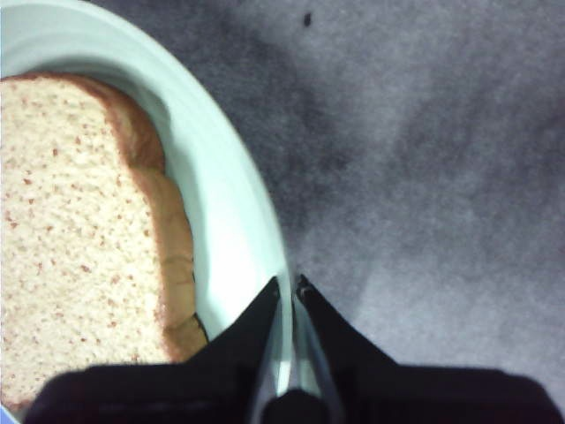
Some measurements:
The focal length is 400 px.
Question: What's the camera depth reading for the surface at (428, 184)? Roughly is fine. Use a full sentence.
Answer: The scene depth at the surface at (428, 184) is 125mm.

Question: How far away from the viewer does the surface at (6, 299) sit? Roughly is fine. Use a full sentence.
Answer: The depth of the surface at (6, 299) is 162mm.

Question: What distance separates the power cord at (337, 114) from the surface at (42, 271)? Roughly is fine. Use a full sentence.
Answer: I can't answer that: there isn't a power cord in the photo.

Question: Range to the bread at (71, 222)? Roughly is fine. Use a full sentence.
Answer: The depth of the bread at (71, 222) is 144mm.

